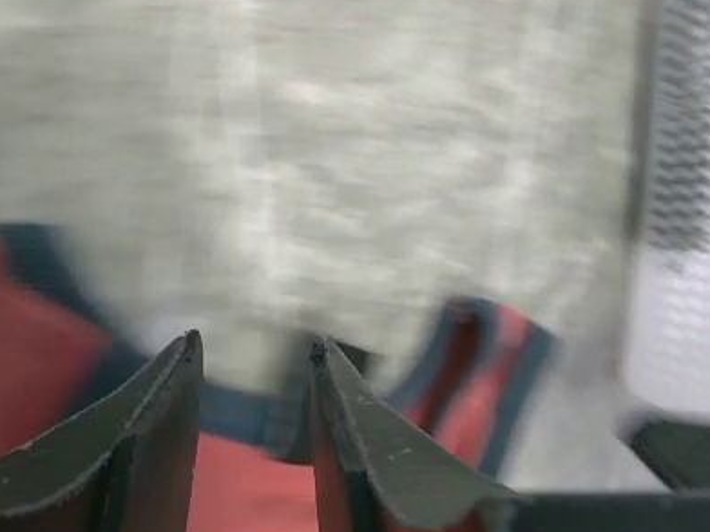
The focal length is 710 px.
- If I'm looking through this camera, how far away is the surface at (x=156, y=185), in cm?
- approx. 18.4cm
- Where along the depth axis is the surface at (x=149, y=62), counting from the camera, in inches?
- approx. 7.1in
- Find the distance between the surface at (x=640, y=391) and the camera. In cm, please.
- approx. 48.8cm
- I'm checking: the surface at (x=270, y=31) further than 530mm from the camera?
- no
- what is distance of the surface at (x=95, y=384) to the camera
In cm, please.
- approx. 17.3cm
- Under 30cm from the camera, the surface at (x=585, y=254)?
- no
